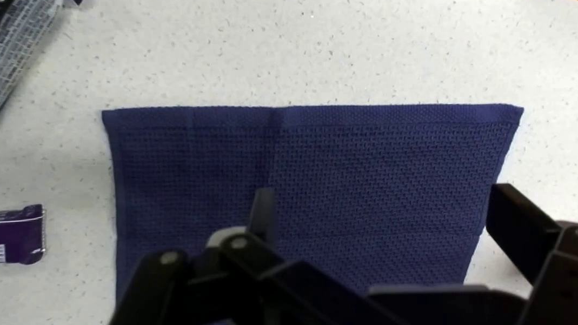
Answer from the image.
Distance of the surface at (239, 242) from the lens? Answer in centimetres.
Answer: Approximately 11.3 centimetres
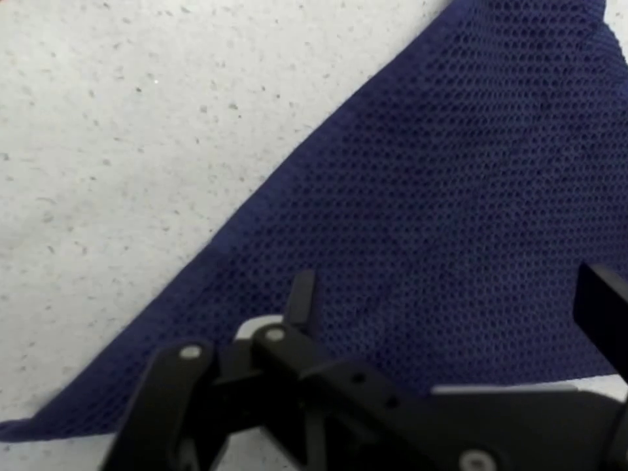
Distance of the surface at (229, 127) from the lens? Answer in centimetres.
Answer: Approximately 21.0 centimetres
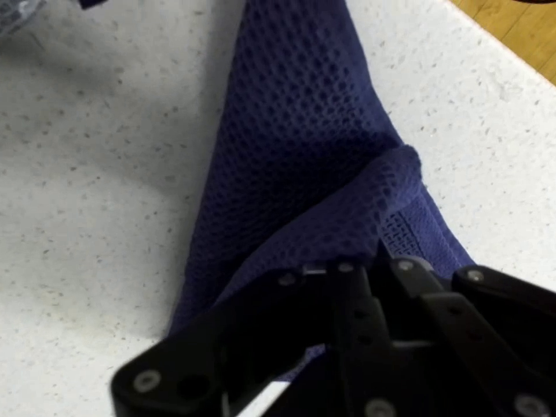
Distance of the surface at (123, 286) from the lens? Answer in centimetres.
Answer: Approximately 22.7 centimetres
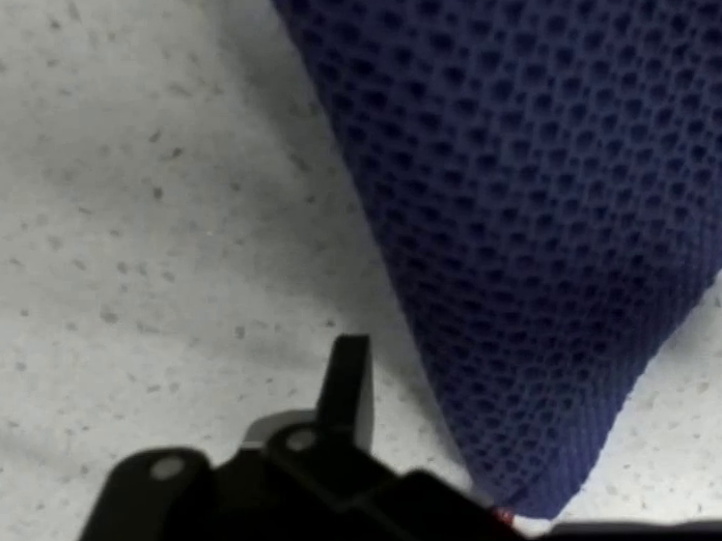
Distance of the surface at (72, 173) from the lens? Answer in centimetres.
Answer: Approximately 15.6 centimetres
